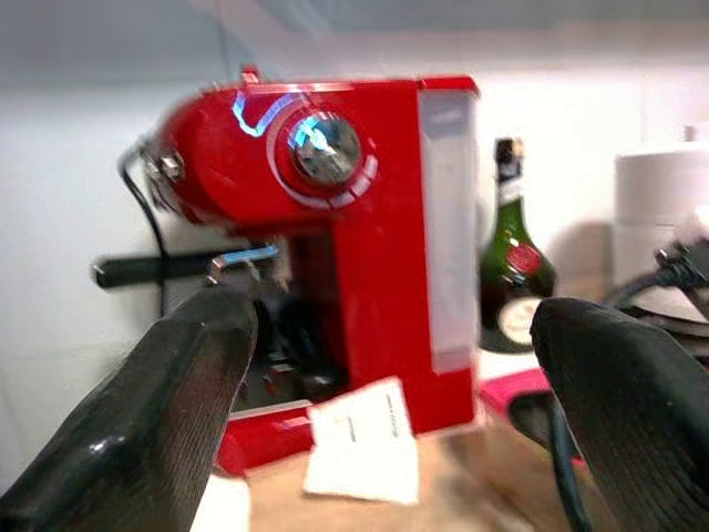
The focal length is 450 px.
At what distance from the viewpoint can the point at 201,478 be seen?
74 mm

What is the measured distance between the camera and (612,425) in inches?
2.85

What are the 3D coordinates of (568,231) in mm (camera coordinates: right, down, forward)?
(297, -48, 636)

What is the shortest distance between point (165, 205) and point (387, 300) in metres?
0.183

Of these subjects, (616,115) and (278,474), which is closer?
(278,474)

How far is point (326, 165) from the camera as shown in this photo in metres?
0.307

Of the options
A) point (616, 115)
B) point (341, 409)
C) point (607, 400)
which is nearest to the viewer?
point (607, 400)

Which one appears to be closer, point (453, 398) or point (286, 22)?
point (453, 398)

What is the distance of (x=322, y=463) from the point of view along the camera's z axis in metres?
0.326

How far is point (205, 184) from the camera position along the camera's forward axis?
0.968 ft

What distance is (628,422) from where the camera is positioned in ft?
0.223

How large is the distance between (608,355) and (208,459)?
6.9cm

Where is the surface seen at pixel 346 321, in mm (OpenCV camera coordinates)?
(-9, 44, 349)

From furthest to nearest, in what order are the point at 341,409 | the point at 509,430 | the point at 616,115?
the point at 616,115
the point at 341,409
the point at 509,430

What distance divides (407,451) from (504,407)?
9.4 centimetres

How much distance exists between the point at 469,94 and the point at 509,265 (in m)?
0.223

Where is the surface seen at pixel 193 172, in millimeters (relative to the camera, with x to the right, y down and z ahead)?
(-106, -60, 293)

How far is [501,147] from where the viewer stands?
0.512m

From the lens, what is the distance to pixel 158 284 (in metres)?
0.379

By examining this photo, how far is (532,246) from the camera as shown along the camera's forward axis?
1.691 feet

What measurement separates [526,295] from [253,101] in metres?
0.352

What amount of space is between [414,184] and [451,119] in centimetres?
5.8

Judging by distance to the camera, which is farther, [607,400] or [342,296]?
[342,296]
